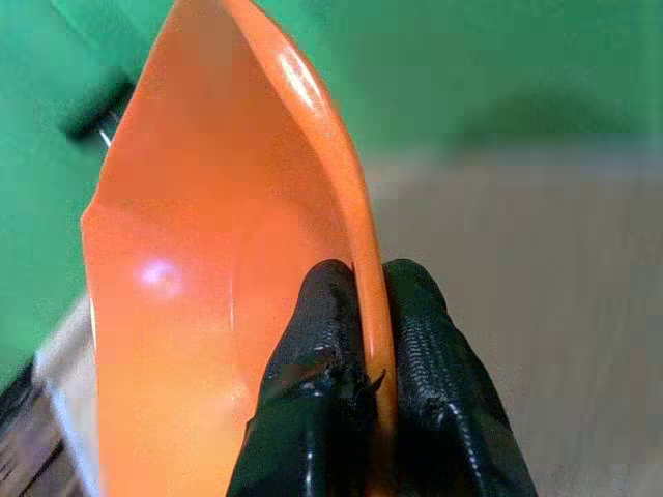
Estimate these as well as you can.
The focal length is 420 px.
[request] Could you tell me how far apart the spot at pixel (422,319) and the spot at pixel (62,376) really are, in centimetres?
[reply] 54.3
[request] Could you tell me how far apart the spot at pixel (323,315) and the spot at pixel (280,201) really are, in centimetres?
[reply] 8.9
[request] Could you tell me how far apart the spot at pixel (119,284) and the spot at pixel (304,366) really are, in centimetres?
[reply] 17.1
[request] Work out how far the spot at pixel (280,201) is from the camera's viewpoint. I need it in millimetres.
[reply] 151
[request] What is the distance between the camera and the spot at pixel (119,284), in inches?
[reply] 7.9
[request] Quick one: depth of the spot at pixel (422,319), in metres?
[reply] 0.067
